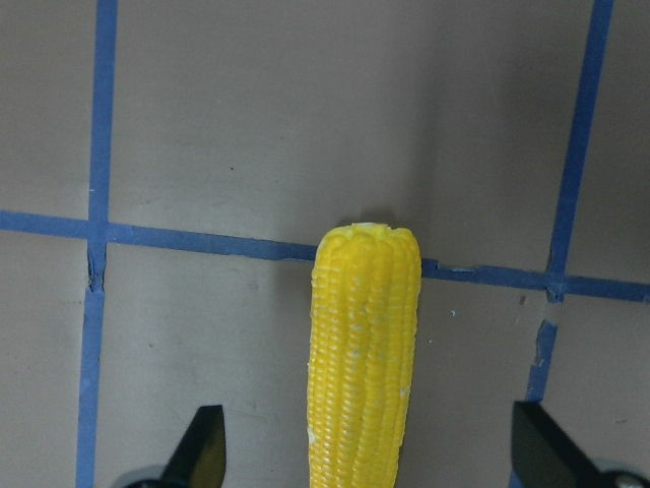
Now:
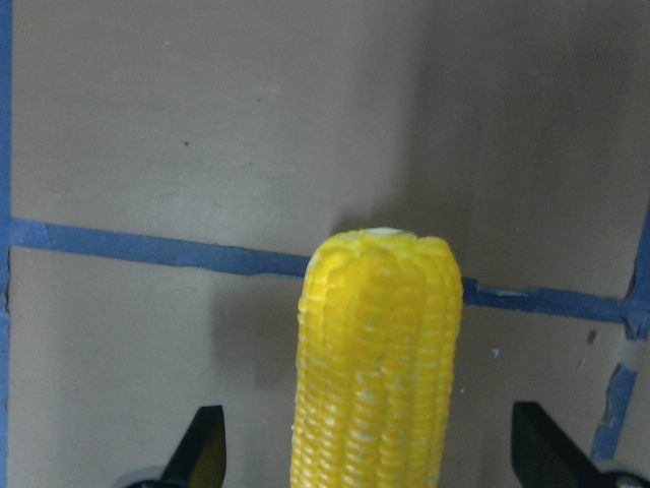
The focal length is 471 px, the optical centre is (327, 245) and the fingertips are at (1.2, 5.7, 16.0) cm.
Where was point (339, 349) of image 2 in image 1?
[338, 299]
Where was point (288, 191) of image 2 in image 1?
[303, 200]
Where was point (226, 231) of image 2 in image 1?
[260, 229]
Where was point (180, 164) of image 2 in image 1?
[227, 182]
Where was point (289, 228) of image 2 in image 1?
[304, 225]
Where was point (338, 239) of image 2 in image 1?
[337, 230]
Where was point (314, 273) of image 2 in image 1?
[322, 252]
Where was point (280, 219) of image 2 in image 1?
[297, 219]
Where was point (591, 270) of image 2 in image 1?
[519, 253]
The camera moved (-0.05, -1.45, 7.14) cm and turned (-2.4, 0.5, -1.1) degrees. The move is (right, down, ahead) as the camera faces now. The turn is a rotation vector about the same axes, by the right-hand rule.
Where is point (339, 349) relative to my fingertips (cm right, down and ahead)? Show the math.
In image 1: (338, 299)
Lens distortion: small
Corrected for the turn = (338, 299) rotated by (2.4, -0.5, 1.1) degrees = (333, 279)
Shift in y = 279 - 349 = -70 px
Pixels from centre = 279 - 245 = 34 px
Depth = (focal length * move down - pixels from centre * move ahead) / shift = (471 * (-1.45) - 34 * 7.14) / (-70) = (-682.95 - 242.76) / (-70) = -925.71 / (-70) = 13.2 cm
Right of the camera = (x - centre x) * depth / focal length = (339 - 327) * 13.2 / 471 = 0.3 cm
Down from the camera = (y - centre y) * depth / focal length = (349 - 245) * 13.2 / 471 = 2.9 cm
From the fingertips = (right, down, depth) - fingertips = (0.3, 2.9, 13.2) - (1.2, 5.7, 16.0) = (-0.9, -2.8, -2.8) cm
Between the fingers? no
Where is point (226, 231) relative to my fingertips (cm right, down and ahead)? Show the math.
In image 1: (260, 229)
Lens distortion: small
Corrected for the turn = (260, 229) rotated by (2.4, -0.5, 1.1) degrees = (256, 208)
Shift in x = 256 - 226 = 30 px
Pixels from centre = 256 - 327 = -71 px
Depth = (focal length * move right - pixels from centre * move ahead) / shift = (471 * (-0.05) - (-71) * 7.14) / 30 = (-23.55 - (-506.94)) / 30 = 483.39 / 30 = 16.1 cm
Right of the camera = (x - centre x) * depth / focal length = (226 - 327) * 16.1 / 471 = -3.5 cm
Down from the camera = (y - centre y) * depth / focal length = (231 - 245) * 16.1 / 471 = -0.5 cm
From the fingertips = (right, down, depth) - fingertips = (-3.5, -0.5, 16.1) - (1.2, 5.7, 16.0) = (-4.7, -6.2, 0.1) cm
Between the fingers? no
